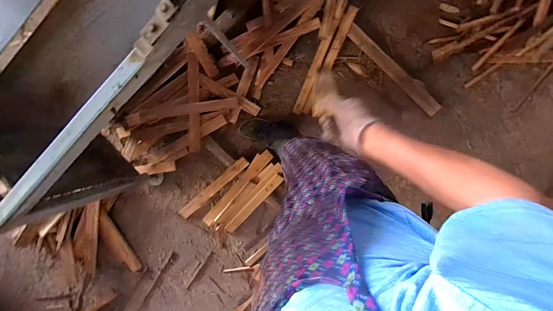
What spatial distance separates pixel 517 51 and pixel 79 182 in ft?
6.339

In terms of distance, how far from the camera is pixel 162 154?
4.736 feet

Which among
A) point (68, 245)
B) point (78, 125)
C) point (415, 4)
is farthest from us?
point (68, 245)

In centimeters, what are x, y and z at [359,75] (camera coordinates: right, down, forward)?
(41.0, -39.3, 127.5)

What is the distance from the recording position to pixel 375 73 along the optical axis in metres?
1.265

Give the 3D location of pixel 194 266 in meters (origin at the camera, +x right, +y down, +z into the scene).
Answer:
(-0.479, 0.649, 1.510)

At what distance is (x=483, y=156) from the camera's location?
126.1cm

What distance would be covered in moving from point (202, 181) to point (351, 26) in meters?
1.084

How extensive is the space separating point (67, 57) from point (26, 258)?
1.495 meters

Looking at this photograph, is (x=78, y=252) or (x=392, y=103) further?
(x=78, y=252)

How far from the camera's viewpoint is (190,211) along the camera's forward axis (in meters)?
1.456

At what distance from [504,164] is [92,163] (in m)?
1.909

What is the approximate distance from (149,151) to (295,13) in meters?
1.042

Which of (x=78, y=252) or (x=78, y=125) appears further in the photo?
(x=78, y=252)

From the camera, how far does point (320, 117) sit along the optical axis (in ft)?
1.864

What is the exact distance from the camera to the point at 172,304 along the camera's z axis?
1.568m

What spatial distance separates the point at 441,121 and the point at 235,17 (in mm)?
1116

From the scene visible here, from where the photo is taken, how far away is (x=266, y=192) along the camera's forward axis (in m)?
1.310

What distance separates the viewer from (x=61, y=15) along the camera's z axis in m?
0.736

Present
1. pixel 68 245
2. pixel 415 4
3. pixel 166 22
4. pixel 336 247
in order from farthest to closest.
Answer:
pixel 68 245 → pixel 415 4 → pixel 166 22 → pixel 336 247

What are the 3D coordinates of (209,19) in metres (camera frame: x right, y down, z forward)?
(-0.309, -0.628, 1.189)

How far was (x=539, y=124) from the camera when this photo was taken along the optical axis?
121.7 centimetres

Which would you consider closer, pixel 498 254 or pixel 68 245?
pixel 498 254
